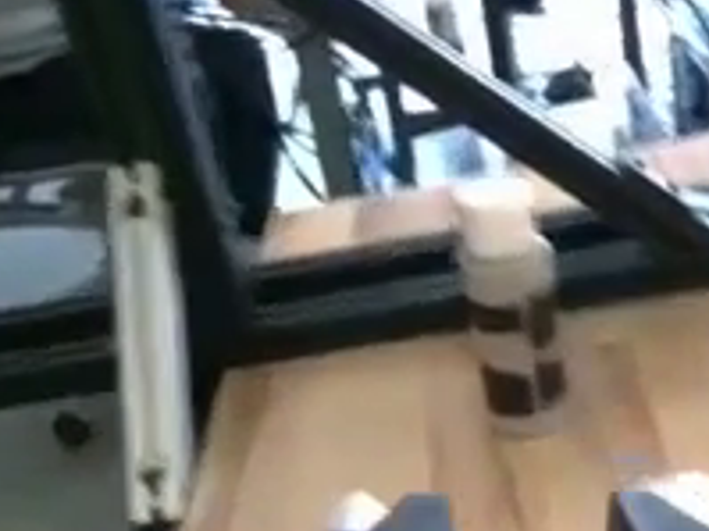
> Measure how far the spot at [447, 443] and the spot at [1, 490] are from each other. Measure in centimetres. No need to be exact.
Roughly 181 cm.
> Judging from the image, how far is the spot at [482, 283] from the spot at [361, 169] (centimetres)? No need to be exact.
Roughly 126 cm.
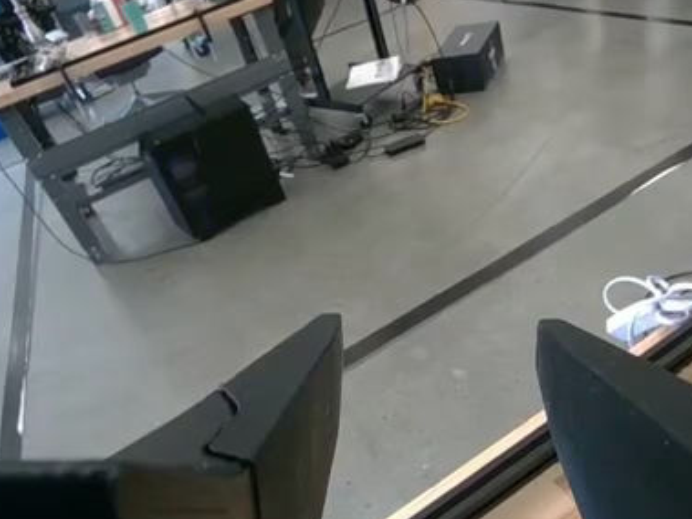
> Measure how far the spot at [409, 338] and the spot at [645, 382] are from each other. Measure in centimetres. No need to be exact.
Roughly 177 cm.
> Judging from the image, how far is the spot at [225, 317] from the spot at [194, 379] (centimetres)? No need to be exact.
Roughly 29 cm.
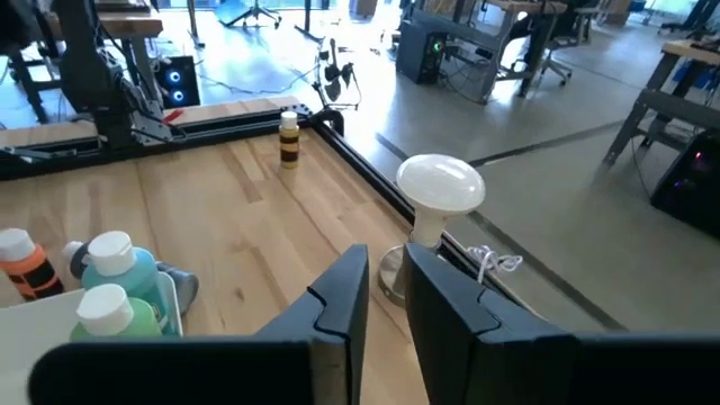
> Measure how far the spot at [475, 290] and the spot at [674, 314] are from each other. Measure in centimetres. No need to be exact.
Roughly 209 cm.
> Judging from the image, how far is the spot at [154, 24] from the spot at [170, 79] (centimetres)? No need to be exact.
Roughly 80 cm.
